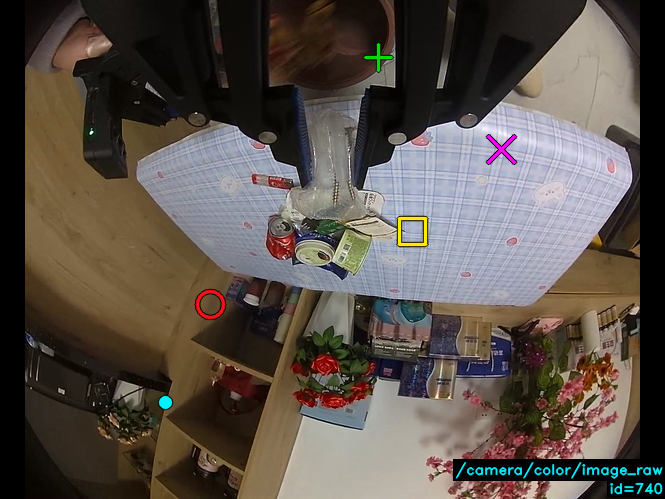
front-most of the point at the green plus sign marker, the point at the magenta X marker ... point at the magenta X marker
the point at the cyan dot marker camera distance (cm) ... 60.1
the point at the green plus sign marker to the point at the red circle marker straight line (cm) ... 103.5
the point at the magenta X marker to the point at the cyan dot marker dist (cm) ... 124.3
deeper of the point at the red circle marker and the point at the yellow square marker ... point at the red circle marker
